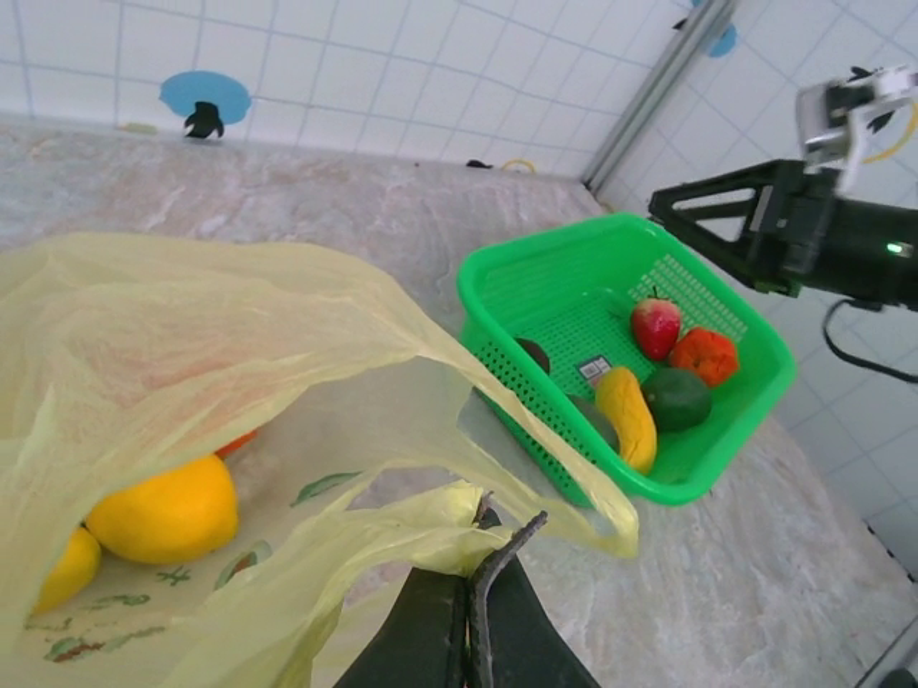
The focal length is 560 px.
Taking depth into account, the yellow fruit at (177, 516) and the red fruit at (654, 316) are 530 millimetres apart.
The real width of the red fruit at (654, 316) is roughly 60 millimetres.
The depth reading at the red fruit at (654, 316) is 647 millimetres.
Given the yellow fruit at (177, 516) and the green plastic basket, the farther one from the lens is the green plastic basket.
